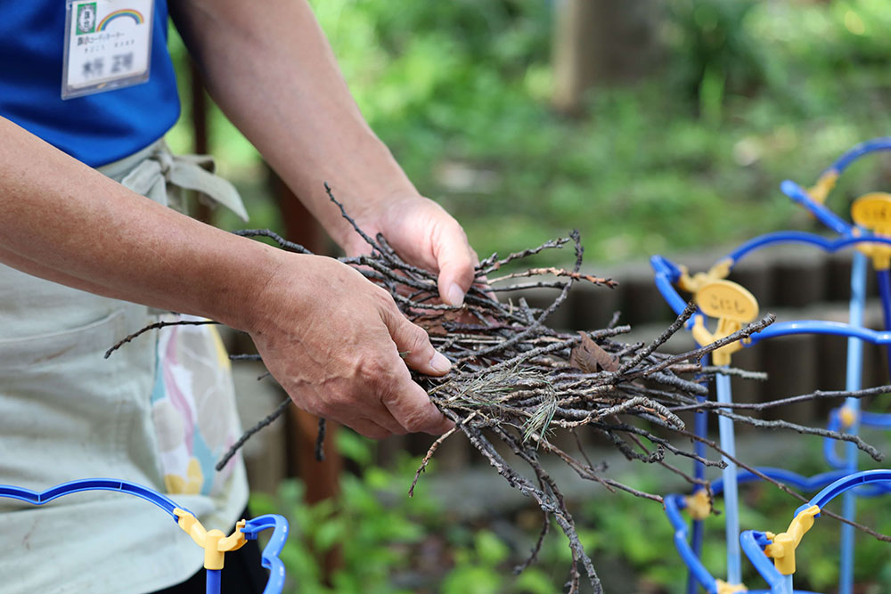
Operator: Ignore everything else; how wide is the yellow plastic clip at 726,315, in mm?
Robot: Something like 53 millimetres.
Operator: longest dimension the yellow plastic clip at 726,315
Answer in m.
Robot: Approximately 0.07 metres.
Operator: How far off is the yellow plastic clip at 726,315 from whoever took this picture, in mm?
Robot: I'd estimate 1205 millimetres.
